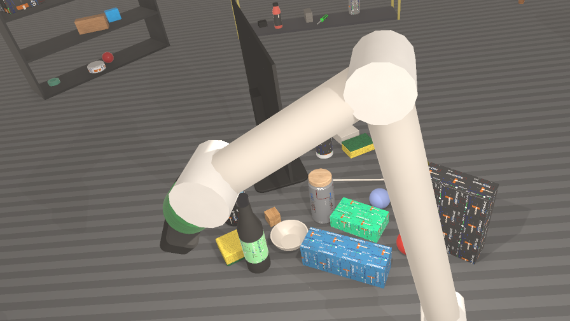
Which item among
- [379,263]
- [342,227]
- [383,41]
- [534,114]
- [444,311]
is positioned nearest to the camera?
[383,41]

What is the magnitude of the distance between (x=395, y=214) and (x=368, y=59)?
0.231 m

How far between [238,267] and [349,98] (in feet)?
2.423

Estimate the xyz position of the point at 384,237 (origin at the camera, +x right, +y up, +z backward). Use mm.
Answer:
(256, -199, -1077)

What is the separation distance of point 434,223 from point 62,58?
2.459 m

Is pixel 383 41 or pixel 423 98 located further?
pixel 423 98

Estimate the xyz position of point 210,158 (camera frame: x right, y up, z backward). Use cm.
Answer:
(-8.7, 0.3, -48.5)

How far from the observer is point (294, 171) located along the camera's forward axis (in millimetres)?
1321

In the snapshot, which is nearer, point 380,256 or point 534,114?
point 380,256

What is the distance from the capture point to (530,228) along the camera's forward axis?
40.91 inches

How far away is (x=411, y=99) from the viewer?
0.417 meters

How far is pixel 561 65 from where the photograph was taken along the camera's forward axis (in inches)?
64.34

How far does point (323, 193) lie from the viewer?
106.7 cm

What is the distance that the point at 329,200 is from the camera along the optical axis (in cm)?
109.1

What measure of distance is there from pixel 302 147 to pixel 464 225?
24.63 inches

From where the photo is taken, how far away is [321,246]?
3.254ft

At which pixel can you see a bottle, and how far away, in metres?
[252,237], 0.959 metres

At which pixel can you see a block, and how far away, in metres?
(272, 216), 1.141 metres

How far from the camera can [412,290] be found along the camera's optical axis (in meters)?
0.948

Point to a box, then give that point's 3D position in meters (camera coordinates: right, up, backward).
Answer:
(463,209), at (0.387, -0.107, -0.909)
